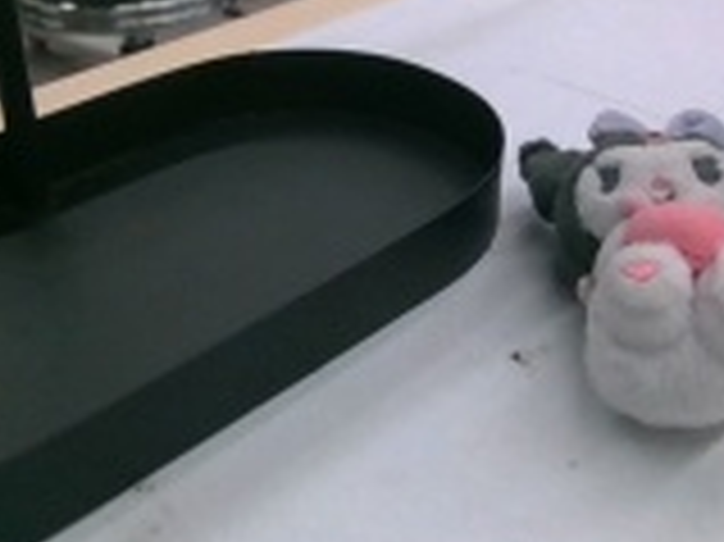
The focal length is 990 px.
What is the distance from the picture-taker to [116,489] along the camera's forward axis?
0.253 meters

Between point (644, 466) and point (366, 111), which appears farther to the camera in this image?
point (366, 111)

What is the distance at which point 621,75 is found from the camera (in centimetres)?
46.4

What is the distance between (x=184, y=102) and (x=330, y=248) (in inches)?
4.31

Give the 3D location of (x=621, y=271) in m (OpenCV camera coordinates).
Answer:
(0.064, 0.000, 0.244)

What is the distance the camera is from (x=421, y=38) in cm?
50.6

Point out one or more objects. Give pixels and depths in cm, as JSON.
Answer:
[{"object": "plush toy", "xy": [657, 271], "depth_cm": 24.2}, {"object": "tray", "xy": [161, 252], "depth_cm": 34.4}]

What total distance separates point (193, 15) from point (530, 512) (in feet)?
3.451

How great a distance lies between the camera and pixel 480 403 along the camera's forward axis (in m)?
0.281

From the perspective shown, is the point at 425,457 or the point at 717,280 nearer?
the point at 717,280

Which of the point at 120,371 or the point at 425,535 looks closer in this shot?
the point at 425,535

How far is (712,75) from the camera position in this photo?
0.462m

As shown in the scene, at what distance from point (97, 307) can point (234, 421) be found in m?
0.073

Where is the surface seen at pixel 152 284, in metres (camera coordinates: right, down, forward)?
(-0.070, 0.004, 0.329)

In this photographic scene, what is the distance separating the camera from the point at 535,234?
1.153 feet

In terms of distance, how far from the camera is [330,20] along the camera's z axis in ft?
1.884

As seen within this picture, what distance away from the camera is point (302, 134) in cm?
41.6

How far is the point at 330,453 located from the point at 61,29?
1032 mm
